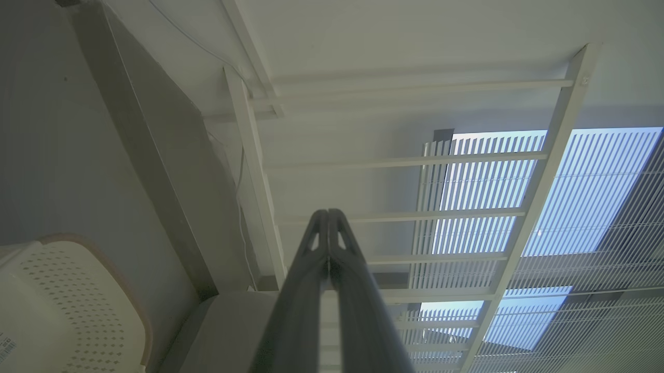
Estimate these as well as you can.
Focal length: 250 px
Find the distance between the surface at 122,220 and the camera.
A: 58.6cm B: 35.0cm C: 20.9cm
Answer: A: 58.6cm
how far the surface at 314,182 from the surface at 170,320
A: 753.0cm B: 157.5cm C: 72.1cm D: 344.4cm
Answer: C: 72.1cm
i need the depth for the surface at 314,182
A: 167.3cm B: 362.5cm C: 113.7cm D: 246.3cm
Answer: C: 113.7cm
How distant is the surface at 271,108 from the surface at 68,295?
A: 25.4cm B: 41.6cm C: 68.3cm D: 15.5cm
Answer: C: 68.3cm
I want to know how far the surface at 271,108 is from the camera.
A: 83.2cm B: 179.0cm C: 385.0cm D: 828.1cm
Answer: A: 83.2cm
So which is further, the surface at 202,36 or the surface at 170,320?
A: the surface at 170,320 B: the surface at 202,36
Answer: A: the surface at 170,320
